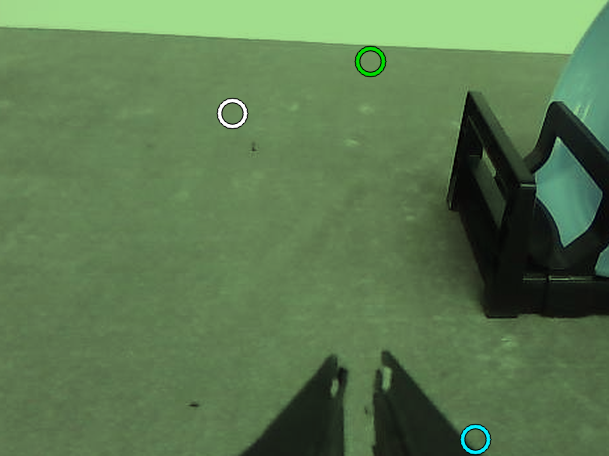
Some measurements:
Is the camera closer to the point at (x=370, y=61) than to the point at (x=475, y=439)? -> No.
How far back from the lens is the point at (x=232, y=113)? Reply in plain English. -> It's about 523 millimetres away.
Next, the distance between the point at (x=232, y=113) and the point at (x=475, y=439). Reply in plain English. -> About 362 millimetres apart.
